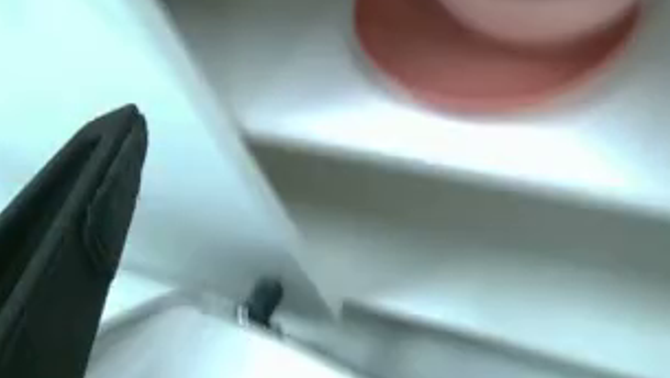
Distance of the point at (627,242) relative to the red plate at (499,60)? Roughly is fine. 29 centimetres
I'm trying to tell which is farther from the camera, the red plate at (499,60) or the point at (627,242). The point at (627,242)
If I'm looking through this camera, how far away is the point at (258,238)? Roughly is fine. 55 centimetres
Depth reading at the point at (462,196)? Roughly is fine. 67 centimetres
Estimate the camera's range to the point at (598,242). Roughly is fine. 61 centimetres
Roughly how far is the point at (124,198) from the point at (462,196) in the actual scene? Roughly is fine. 57 centimetres
